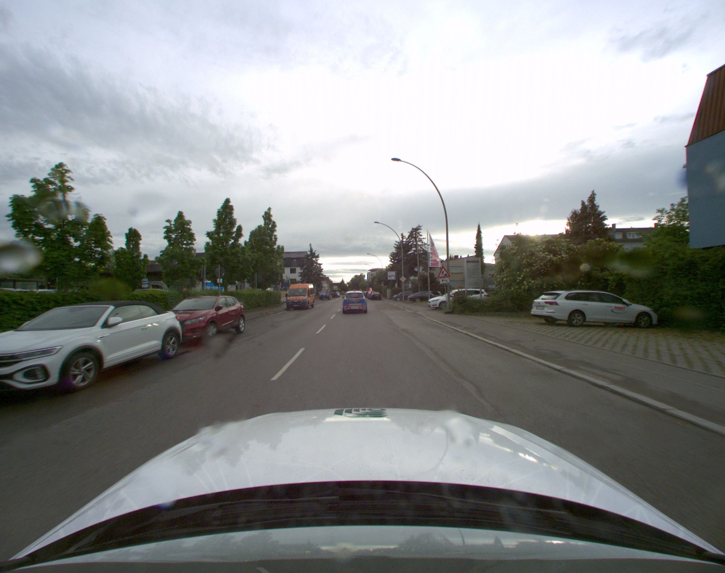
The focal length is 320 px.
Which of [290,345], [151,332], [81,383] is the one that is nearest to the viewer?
[81,383]

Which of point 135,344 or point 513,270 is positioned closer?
point 135,344

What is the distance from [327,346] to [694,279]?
1376 cm

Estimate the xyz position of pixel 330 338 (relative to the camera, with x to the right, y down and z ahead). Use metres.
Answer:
(-1.02, 1.66, 10.24)

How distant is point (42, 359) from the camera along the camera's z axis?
192 inches

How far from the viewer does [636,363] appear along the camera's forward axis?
19.9ft

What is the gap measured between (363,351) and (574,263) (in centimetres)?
1686

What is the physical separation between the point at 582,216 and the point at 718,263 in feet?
101

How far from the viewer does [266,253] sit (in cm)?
3302

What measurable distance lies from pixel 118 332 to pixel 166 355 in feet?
5.88

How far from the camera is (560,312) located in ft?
41.6

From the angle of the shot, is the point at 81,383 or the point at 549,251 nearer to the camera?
the point at 81,383

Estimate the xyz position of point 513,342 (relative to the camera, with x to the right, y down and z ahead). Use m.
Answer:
(4.23, 1.55, 8.98)

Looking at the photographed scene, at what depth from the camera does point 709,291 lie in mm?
11546

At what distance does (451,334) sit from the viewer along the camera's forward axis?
1075 centimetres

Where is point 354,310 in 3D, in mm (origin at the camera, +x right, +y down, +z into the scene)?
(-547, 1570, 21141)

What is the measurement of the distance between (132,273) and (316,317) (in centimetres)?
3289

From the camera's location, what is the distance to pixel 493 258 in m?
25.7

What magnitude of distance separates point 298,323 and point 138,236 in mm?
36888

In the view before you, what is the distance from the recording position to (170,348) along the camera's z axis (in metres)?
8.06

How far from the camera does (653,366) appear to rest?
231 inches

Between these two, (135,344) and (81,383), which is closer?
(81,383)

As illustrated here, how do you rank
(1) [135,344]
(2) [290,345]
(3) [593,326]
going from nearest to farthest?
1. (1) [135,344]
2. (2) [290,345]
3. (3) [593,326]
